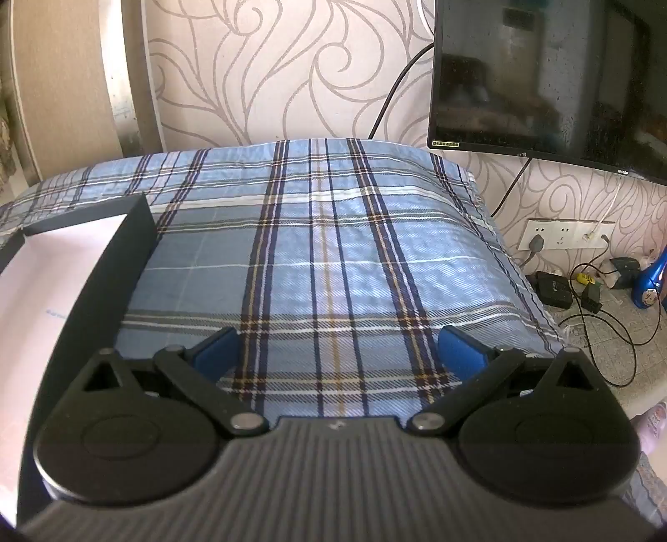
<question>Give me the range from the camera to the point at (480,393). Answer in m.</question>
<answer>0.064 meters.</answer>
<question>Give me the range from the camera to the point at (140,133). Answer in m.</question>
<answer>0.404 meters.</answer>
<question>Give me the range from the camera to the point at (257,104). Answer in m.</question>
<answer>0.453 meters.</answer>
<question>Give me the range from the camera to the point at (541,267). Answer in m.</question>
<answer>0.683 meters.</answer>
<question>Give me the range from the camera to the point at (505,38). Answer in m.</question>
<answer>0.307 meters.</answer>
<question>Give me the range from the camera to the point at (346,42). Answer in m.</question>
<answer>0.393 meters.</answer>
